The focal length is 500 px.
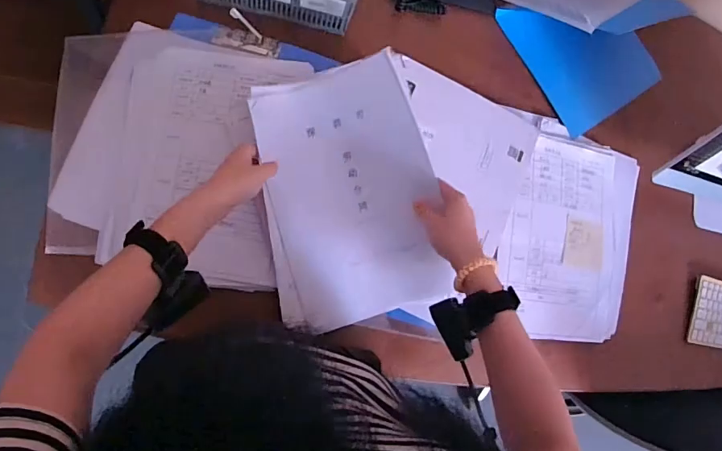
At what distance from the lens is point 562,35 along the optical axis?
0.75m

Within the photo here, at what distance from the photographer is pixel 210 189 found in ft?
1.45

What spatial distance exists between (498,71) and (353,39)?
0.23 metres

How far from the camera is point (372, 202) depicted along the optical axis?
23.82 inches

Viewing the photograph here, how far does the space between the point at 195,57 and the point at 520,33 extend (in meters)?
0.51

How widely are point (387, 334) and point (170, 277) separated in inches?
13.30

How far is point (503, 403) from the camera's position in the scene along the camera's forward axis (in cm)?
44.9

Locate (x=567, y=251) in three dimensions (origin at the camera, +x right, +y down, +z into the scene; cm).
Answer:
(30.8, 4.1, 69.0)

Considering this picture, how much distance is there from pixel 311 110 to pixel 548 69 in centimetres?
40.5

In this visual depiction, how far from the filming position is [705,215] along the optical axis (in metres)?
0.77

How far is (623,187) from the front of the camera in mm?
725

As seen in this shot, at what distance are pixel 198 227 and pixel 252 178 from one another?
0.287ft

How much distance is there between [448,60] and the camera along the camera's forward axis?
2.291 feet

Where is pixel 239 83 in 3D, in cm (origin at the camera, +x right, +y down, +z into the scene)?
(-15.9, -18.7, 62.0)

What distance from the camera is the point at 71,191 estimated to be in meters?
0.56

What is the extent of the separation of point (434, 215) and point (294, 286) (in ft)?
0.61

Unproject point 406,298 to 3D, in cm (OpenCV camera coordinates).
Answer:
(5.8, 9.2, 62.2)

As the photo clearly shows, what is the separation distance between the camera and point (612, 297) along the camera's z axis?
69.5cm
